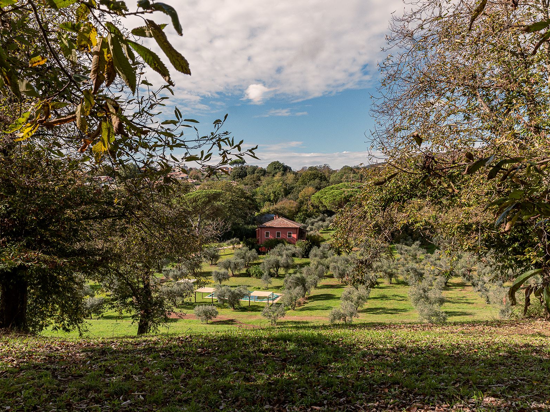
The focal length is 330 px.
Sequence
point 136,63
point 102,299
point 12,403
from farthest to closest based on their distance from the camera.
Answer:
1. point 102,299
2. point 12,403
3. point 136,63

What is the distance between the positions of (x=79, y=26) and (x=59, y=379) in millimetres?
4791

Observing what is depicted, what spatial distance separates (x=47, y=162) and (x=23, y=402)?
2.75 m

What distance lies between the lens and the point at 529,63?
259 inches

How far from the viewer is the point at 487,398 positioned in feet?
13.1

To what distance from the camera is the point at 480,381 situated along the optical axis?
4.51 metres

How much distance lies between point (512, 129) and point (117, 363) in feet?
25.7

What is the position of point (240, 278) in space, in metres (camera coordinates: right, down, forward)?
(-3.32, 6.82, 31.39)

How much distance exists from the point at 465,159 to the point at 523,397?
3029 millimetres

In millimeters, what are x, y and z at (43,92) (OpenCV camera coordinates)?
(-1743, -853, 2459)

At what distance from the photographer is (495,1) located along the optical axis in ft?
20.2

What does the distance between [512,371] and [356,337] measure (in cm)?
291

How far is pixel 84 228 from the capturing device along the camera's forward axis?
314 inches

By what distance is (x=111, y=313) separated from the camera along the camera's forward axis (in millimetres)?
20239

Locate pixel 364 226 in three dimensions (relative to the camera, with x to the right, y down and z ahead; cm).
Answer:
(202, 47, 759)

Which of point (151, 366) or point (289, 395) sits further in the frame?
point (151, 366)

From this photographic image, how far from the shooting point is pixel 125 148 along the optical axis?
2.64 meters

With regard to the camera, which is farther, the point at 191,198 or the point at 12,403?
the point at 191,198

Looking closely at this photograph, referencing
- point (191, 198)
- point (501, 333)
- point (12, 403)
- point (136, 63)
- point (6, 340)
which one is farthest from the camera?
point (191, 198)

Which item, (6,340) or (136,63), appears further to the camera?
(6,340)

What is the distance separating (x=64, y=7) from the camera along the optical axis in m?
1.01

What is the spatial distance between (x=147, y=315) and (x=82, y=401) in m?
7.02

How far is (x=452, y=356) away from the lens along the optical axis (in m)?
5.83
